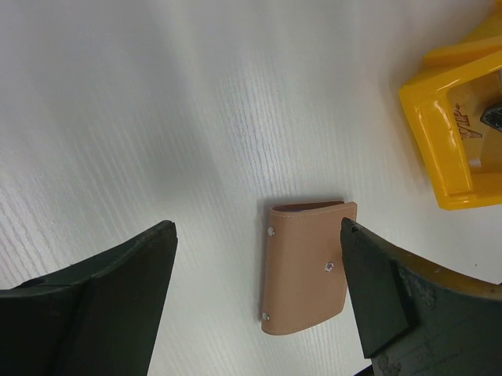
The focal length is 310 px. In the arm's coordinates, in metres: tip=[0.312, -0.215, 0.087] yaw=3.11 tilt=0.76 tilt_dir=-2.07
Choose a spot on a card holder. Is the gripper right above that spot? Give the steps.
Card holder: at (306, 283)
Spot straight below the gripper: (218, 196)
Gap right in the picture ~ 0.064 m
Gap up in the picture ~ -0.075 m
Picture right, in the arm's axes = (cos(yaw), sin(yaw)) = (cos(3.11), sin(3.11)) = (-1.000, 0.032)
Picture up, in the arm's axes = (-sin(yaw), cos(yaw)) = (-0.032, -1.000)
Move = gap right * picture right + gap up * picture up = 0.064 * (-1.000, 0.032) + (-0.075) * (-0.032, -1.000) = (-0.062, 0.077) m
Goal = tip + move = (0.312, -0.215) + (-0.062, 0.077) = (0.250, -0.138) m
Length of the move = sqrt((-0.062)**2 + 0.077**2) = 0.099 m
Lined up (within 0.02 m)? 0.099 >= 0.02, so no
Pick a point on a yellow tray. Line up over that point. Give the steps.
Yellow tray: at (445, 99)
Spot straight below the gripper: (218, 196)
Gap right in the picture ~ 0.157 m
Gap up in the picture ~ 0.065 m
Picture right, in the arm's axes = (cos(yaw), sin(yaw)) = (cos(3.11), sin(3.11)) = (-1.000, 0.032)
Picture up, in the arm's axes = (-sin(yaw), cos(yaw)) = (-0.032, -1.000)
Move = gap right * picture right + gap up * picture up = 0.157 * (-1.000, 0.032) + 0.065 * (-0.032, -1.000) = (-0.159, -0.060) m
Goal = tip + move = (0.312, -0.215) + (-0.159, -0.060) = (0.153, -0.275) m
Length of the move = sqrt((-0.159)**2 + (-0.060)**2) = 0.170 m
Lined up before moving (within 0.02 m)? 0.170 >= 0.02, so no
